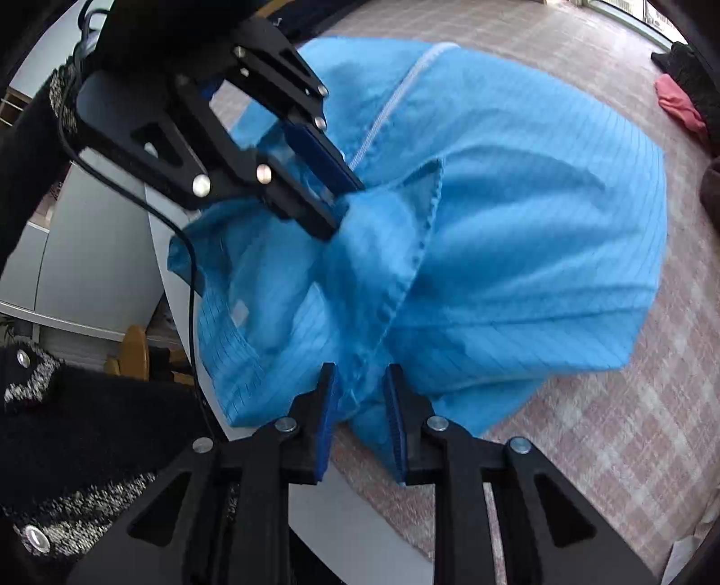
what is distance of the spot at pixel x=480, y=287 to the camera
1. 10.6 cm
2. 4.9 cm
1

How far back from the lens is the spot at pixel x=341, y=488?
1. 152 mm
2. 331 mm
1

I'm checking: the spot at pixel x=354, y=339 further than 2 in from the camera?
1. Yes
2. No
1

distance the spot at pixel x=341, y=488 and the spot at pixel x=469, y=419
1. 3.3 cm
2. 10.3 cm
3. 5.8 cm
2

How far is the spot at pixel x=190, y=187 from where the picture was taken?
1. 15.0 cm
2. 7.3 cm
2

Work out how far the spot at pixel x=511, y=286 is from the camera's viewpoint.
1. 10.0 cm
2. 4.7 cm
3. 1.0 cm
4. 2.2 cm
1

